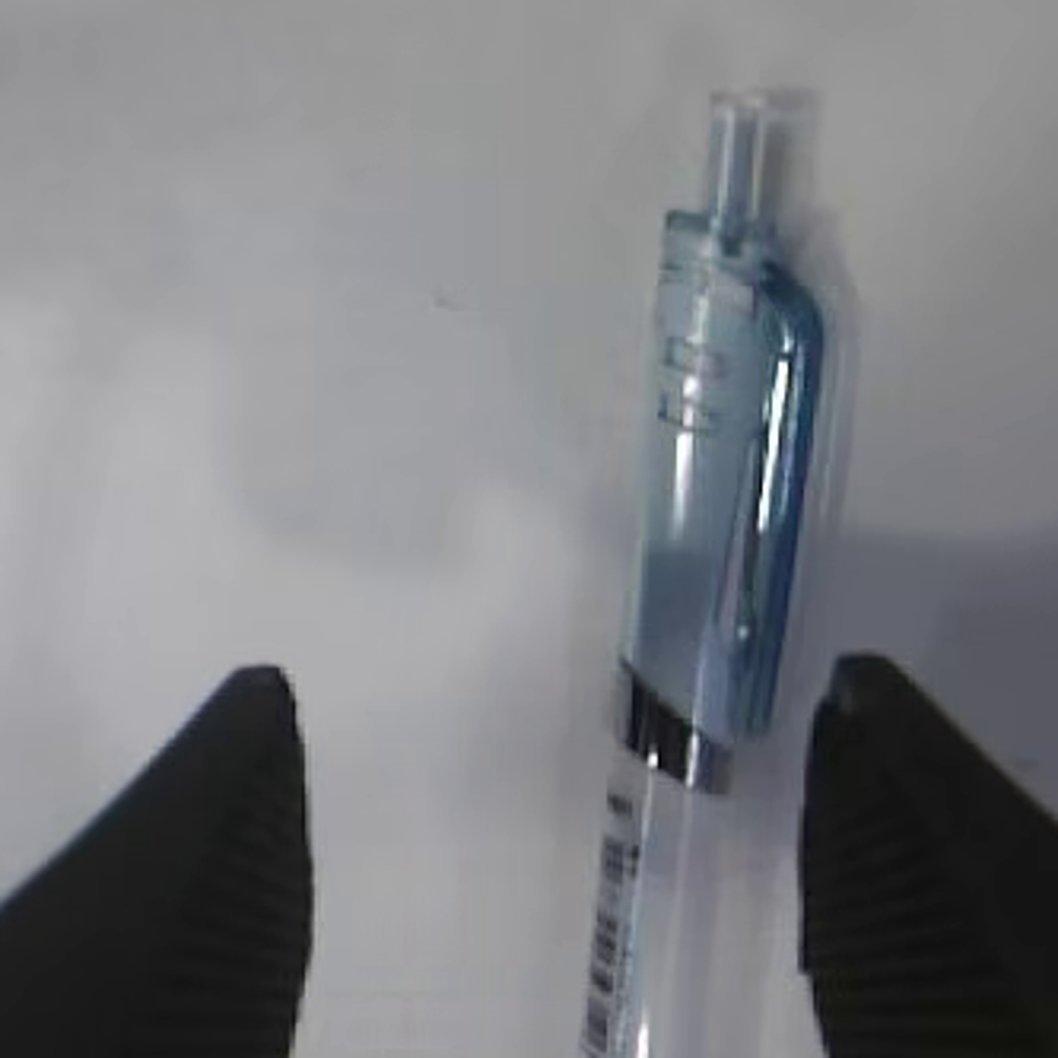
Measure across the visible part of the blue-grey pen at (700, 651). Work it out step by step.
Real span ≈ 1.4 cm
Edges: (626, 644), (778, 659)
Span in the image = sqrt((778 - 626)^2 + (659 - 644)^2) = 153 px
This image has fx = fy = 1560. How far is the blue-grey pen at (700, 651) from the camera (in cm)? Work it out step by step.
Distance from the camera = focal length * real span / span in the image = 1560 * 1.4 / 153 = 14.3 cm
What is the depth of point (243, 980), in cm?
9.8
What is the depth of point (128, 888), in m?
0.09
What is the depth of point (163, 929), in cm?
8.2
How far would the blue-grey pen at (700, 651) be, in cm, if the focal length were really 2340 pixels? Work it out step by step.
Distance from the camera = focal length * real span / span in the image = 2340 * 1.4 / 153 = 21.4 cm
